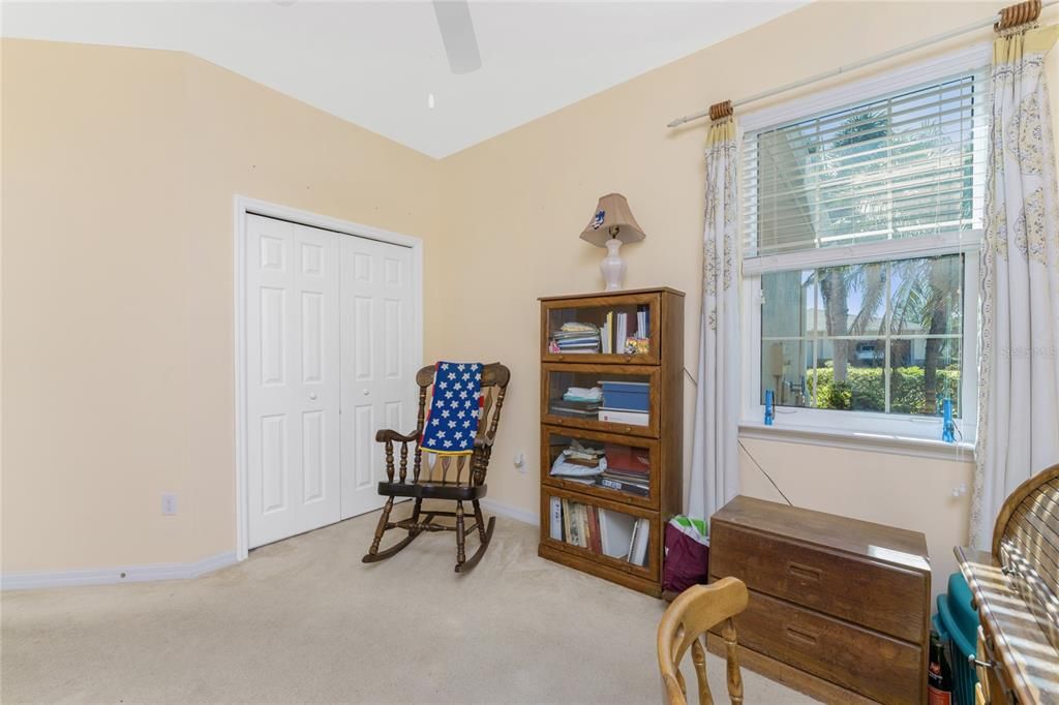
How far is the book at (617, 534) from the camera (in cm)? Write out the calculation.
Edges: (616, 512), (617, 559)
Actual size ≈ 25.1 cm
Apparent size = sqrt((617 - 616)^2 + (559 - 512)^2) = 47 px
Focal length ≈ 450 px
Depth = focal length * actual size / apparent size = 450 * 25.1 / 47 = 240.3 cm
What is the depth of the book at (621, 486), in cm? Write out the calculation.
Edges: (598, 483), (650, 488)
Actual size ≈ 27.2 cm
Apparent size = sqrt((650 - 598)^2 + (488 - 483)^2) = 52 px
Depth = focal length * actual size / apparent size = 450 * 27.2 / 52 = 235.4 cm
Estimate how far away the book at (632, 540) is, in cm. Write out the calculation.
Edges: (637, 519), (628, 561)
Actual size ≈ 22.5 cm
Apparent size = sqrt((637 - 628)^2 + (561 - 519)^2) = 43 px
Depth = focal length * actual size / apparent size = 450 * 22.5 / 43 = 235.5 cm
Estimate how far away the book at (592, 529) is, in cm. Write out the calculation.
Edges: (593, 505), (597, 554)
Actual size ≈ 27.1 cm
Apparent size = sqrt((597 - 593)^2 + (554 - 505)^2) = 49 px
Depth = focal length * actual size / apparent size = 450 * 27.1 / 49 = 248.9 cm
